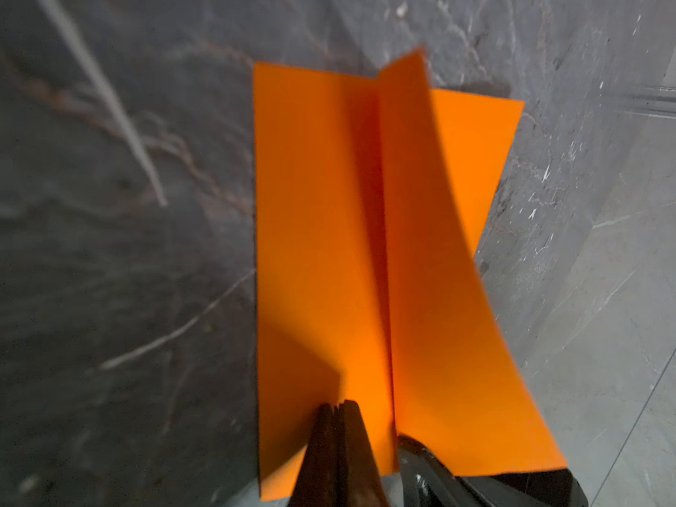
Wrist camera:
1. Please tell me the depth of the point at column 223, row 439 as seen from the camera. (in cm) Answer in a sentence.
Measured from the camera, the point at column 223, row 439 is 6.8 cm away.
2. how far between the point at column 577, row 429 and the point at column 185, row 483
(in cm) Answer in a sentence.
The vector from the point at column 577, row 429 to the point at column 185, row 483 has a length of 75.7 cm.
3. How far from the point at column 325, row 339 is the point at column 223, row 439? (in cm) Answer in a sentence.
As the crow flies, the point at column 223, row 439 to the point at column 325, row 339 is 3.0 cm.
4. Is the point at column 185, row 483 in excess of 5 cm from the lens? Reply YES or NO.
YES
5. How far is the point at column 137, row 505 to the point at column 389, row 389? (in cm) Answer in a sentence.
Between the point at column 137, row 505 and the point at column 389, row 389, the distance is 8.3 cm.
